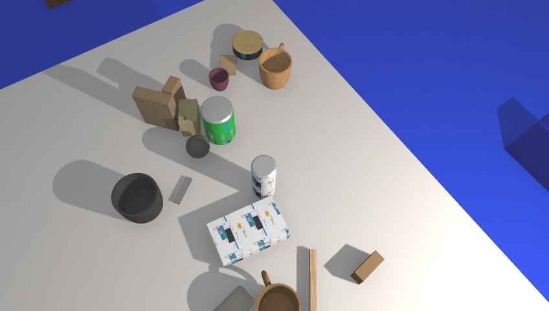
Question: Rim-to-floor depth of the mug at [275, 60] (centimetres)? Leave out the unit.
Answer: 7.4

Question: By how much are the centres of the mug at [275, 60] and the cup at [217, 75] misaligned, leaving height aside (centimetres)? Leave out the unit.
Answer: 14.7

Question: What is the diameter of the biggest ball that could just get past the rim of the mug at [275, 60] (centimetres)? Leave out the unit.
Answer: 7.7

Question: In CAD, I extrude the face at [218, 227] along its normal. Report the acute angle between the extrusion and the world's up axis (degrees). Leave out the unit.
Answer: 0

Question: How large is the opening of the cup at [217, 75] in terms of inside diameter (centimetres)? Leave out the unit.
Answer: 4.7

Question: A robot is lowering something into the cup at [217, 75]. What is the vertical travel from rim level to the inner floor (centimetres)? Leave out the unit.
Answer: 3.7

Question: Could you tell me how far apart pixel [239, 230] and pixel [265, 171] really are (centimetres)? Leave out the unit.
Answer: 14.6

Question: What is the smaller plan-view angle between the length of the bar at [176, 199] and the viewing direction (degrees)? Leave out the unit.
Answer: 17

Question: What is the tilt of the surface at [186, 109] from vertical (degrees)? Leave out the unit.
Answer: 90

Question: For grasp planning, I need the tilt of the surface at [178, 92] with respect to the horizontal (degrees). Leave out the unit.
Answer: 90

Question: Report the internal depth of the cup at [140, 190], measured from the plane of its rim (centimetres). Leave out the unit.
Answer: 6.8

